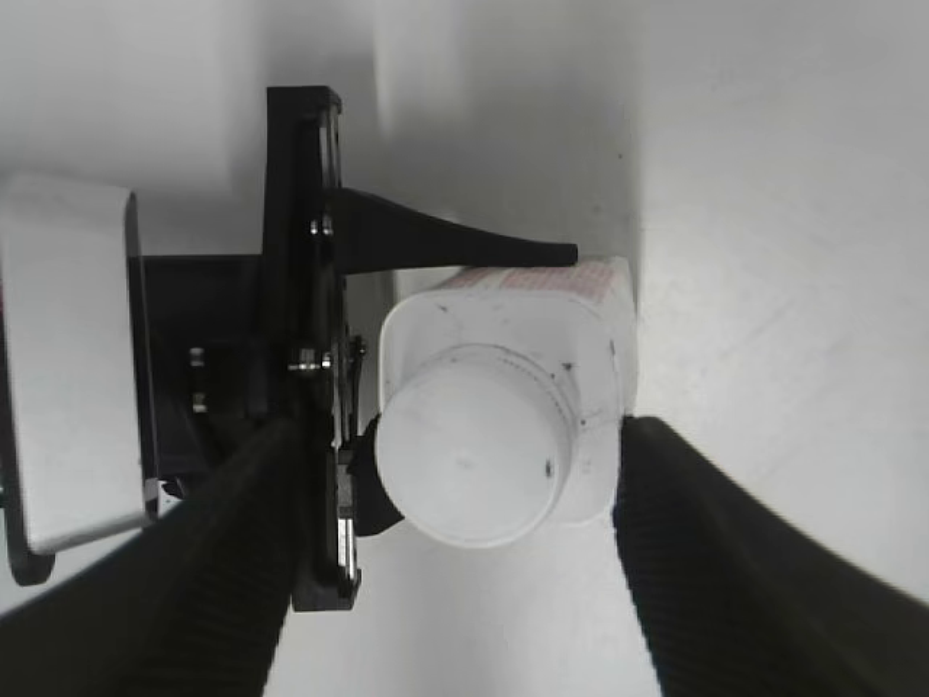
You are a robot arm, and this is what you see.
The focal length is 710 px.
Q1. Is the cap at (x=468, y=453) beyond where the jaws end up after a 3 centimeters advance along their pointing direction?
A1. no

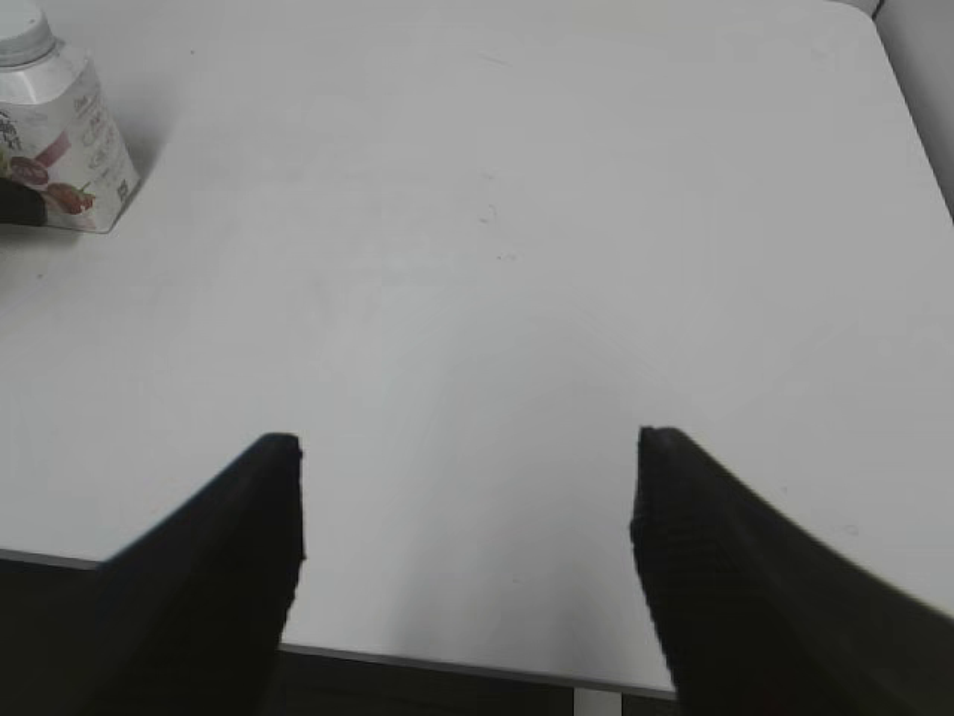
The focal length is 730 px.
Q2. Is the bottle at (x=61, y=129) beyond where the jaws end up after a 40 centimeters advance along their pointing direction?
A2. no

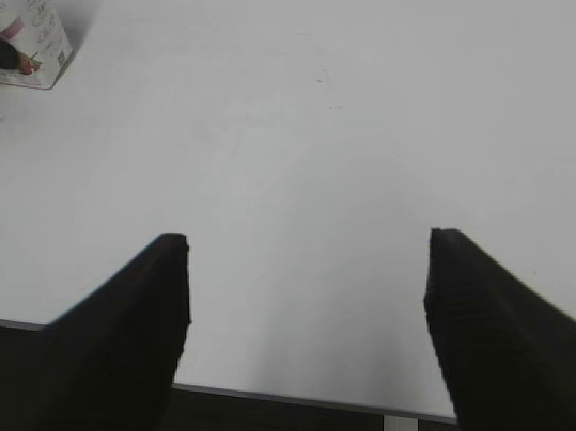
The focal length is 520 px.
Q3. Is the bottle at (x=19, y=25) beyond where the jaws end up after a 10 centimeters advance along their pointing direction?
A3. yes

